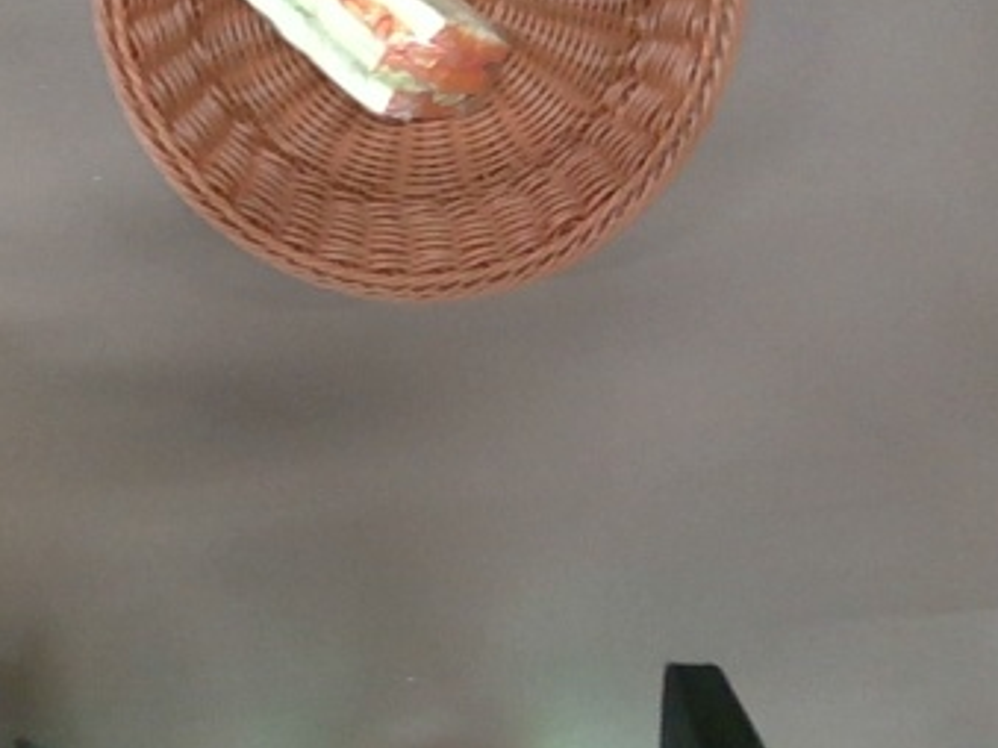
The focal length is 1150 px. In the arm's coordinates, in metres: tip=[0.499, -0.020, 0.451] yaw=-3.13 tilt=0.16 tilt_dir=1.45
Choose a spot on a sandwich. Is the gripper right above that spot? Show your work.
Sandwich: pixel (354, 1)
Spot straight below the gripper: (407, 141)
Error right in the image ≈ -0.018 m
Error up in the image ≈ 0.074 m
Image right, in the arm's axes = (cos(yaw), sin(yaw)) = (cos(-3.13), sin(-3.13)) = (-1.000, -0.012)
Image up, in the arm's axes = (-sin(yaw), cos(yaw)) = (0.012, -1.000)
Move = error right × image right + error up × image up = -0.018 × (-1.000, -0.012) + 0.074 × (0.012, -1.000) = (0.019, -0.074) m
Goal = tip + move = (0.499, -0.020) + (0.019, -0.074) = (0.518, -0.094) m
Distance to move = √(0.019² + (-0.074)²) = 0.076 m
Lined up (within 0.02 m)? 0.076 ≥ 0.02, so no
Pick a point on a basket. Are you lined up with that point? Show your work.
Basket: pixel (604, 139)
Spot straight below the gripper: (407, 141)
Error right in the image ≈ 0.097 m
Error up in the image ≈ 0.003 m
Image right, in the arm's axes = (cos(yaw), sin(yaw)) = (cos(-3.13), sin(-3.13)) = (-1.000, -0.012)
Image up, in the arm's axes = (-sin(yaw), cos(yaw)) = (0.012, -1.000)
Move = error right × image right + error up × image up = 0.097 × (-1.000, -0.012) + 0.003 × (0.012, -1.000) = (-0.097, -0.004) m
Goal = tip + move = (0.499, -0.020) + (-0.097, -0.004) = (0.402, -0.024) m
Distance to move = √((-0.097)² + (-0.004)²) = 0.097 m
Lined up (within 0.02 m)? 0.097 ≥ 0.02, so no
